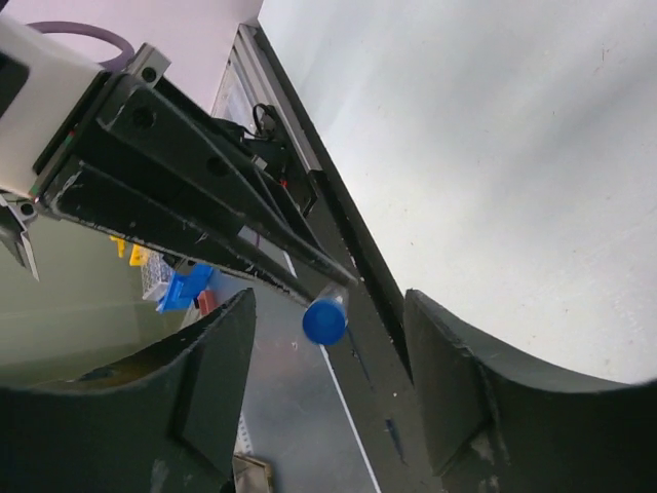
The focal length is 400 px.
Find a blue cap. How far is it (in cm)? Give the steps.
Location: (324, 318)
Edges: (324, 299), (324, 344)
Size in the image = 344 − 299 = 45 px
Actual size ≈ 1.3 cm
Depth = focal length × actual size ÷ size in the image = 400 × 1.3 ÷ 45 = 11.6 cm
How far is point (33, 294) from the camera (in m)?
1.614
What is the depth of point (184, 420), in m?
0.074
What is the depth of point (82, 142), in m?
0.153
